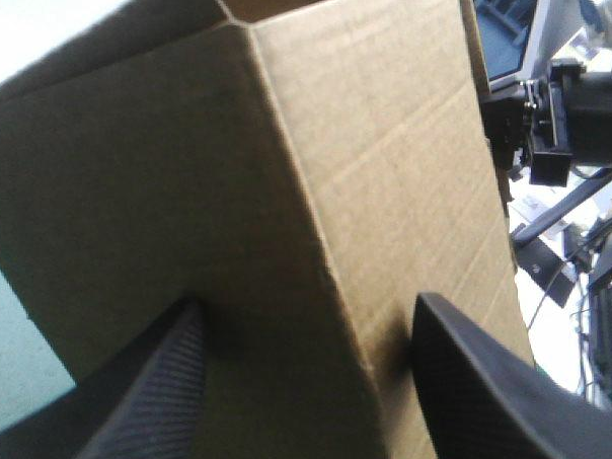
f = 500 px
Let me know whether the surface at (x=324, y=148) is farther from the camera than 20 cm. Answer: no
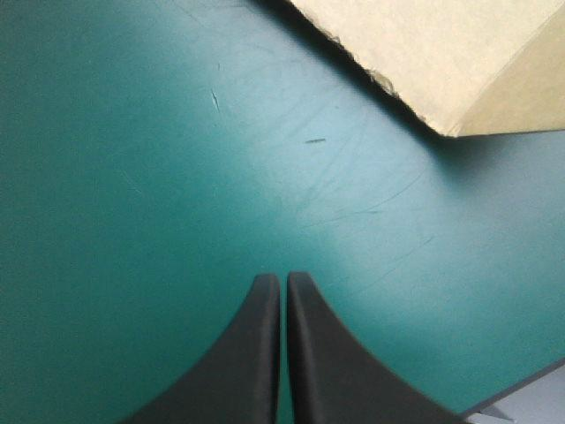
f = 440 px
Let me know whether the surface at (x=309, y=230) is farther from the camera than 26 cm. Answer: no
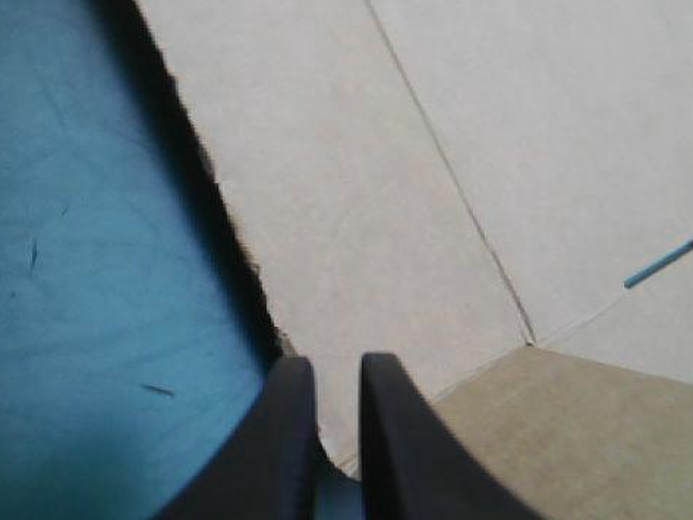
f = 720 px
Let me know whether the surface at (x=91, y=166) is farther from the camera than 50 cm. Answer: no
